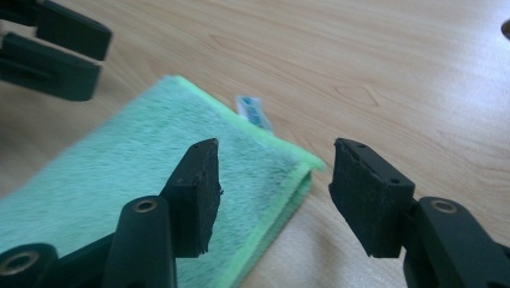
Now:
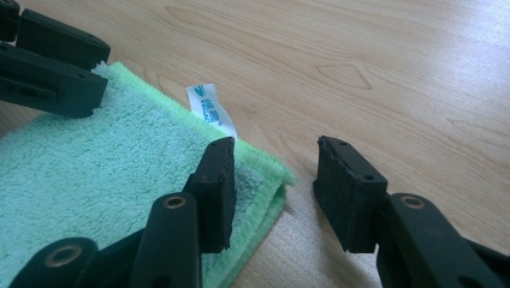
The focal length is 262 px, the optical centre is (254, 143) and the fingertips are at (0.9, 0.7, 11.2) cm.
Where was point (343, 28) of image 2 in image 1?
[356, 57]
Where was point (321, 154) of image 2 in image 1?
[338, 156]
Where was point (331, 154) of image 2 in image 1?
[351, 156]
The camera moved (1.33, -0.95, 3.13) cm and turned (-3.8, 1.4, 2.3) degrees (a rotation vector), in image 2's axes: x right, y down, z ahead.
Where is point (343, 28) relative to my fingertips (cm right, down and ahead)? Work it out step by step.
Match in image 1: (356, 57)
Lens distortion: small
With the camera's turn undone = (356, 57) rotated by (3.8, -1.4, -2.3) degrees = (347, 34)
Disparity in y = 34 − 28 = 6 px, too small to triangulate
Depth by eye ≈ 16.3 cm
Right of the camera ≈ 5.6 cm
Down from the camera ≈ -7.3 cm
Offset = (right, down, depth) − fingertips = (5.6, -7.3, 16.3) − (0.9, 0.7, 11.2) = (4.7, -8.0, 5.1) cm
If I closed now, would that point be between the fingertips? no
